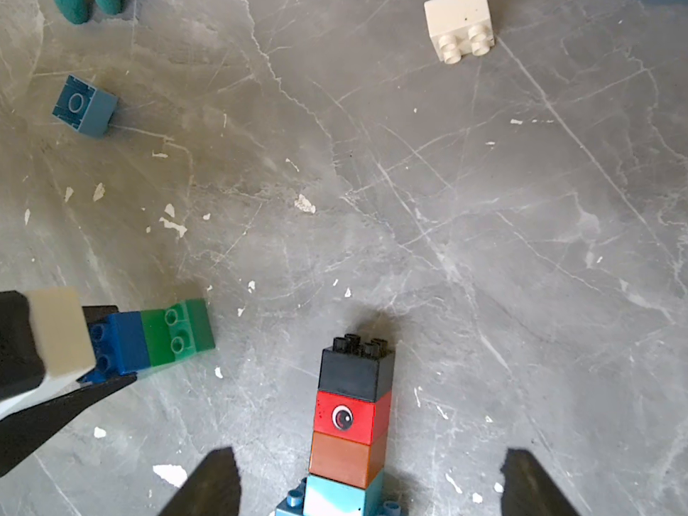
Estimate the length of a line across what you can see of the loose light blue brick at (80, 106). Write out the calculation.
True size ≈ 4.1 cm
Edge pixels: (59, 96), (110, 120)
Size in pixels = sqrt((110 - 59)^2 + (120 - 96)^2) = 56 px
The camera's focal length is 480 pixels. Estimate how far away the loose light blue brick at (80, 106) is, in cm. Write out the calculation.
Depth = focal length * true size / size in pixels = 480 * 4.1 / 56 = 35.1 cm
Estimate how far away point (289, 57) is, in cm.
32.1
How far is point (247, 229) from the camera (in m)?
0.31
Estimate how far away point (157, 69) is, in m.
0.35
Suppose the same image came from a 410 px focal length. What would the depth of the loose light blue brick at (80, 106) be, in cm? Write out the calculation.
Depth = focal length * true size / size in pixels = 410 * 4.1 / 56 = 30.0 cm
